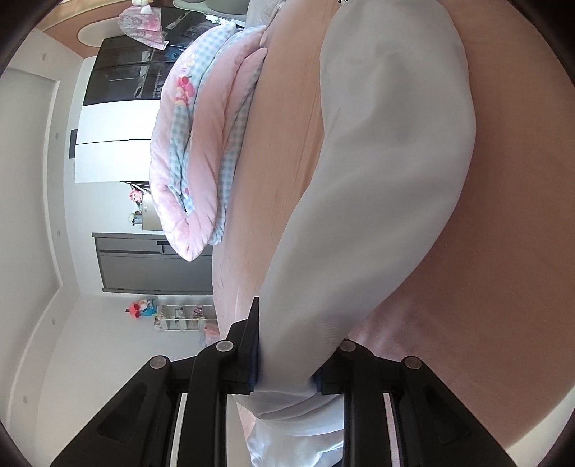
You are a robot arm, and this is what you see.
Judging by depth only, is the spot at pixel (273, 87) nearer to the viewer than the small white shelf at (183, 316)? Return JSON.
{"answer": true}
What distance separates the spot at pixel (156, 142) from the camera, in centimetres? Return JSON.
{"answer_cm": 64.8}
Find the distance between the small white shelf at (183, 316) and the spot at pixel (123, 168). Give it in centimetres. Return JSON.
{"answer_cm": 178.2}
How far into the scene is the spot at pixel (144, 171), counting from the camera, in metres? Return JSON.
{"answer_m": 1.641}
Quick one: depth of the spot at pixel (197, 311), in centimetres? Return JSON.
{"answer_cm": 250.3}
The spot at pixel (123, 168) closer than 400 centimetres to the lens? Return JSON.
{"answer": true}
